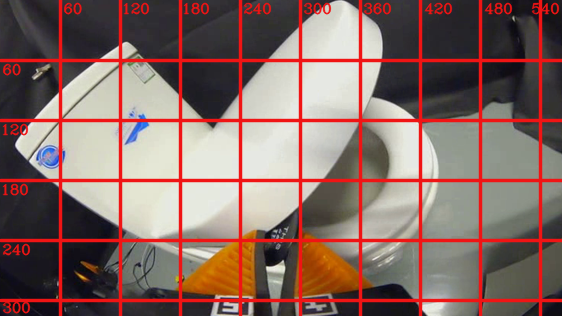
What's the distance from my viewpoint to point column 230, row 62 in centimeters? 69.2
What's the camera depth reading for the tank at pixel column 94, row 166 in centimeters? 33.4
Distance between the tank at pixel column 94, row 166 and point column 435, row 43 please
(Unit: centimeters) 82.7
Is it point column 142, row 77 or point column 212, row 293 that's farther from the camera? point column 142, row 77
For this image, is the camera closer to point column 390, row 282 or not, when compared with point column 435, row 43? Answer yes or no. yes
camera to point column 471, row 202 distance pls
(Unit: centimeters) 40.9
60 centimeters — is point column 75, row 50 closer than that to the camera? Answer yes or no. no
